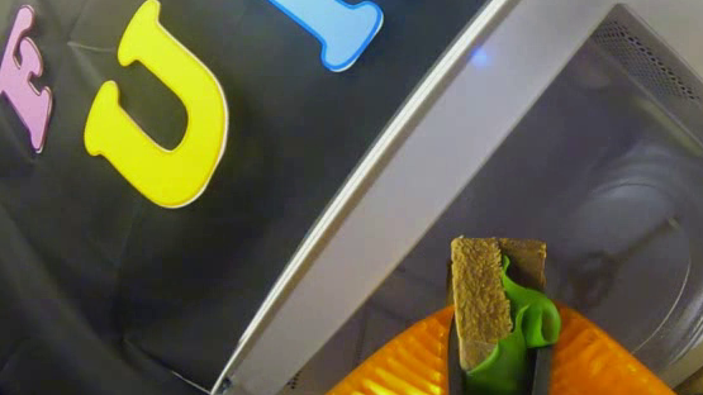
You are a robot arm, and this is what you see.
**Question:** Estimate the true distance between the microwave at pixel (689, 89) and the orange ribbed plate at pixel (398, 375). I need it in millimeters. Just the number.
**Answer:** 161

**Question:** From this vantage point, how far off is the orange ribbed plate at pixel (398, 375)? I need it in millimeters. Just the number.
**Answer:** 99

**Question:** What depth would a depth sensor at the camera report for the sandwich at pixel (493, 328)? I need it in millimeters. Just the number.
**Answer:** 107

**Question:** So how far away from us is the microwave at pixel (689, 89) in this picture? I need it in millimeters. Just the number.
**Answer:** 119

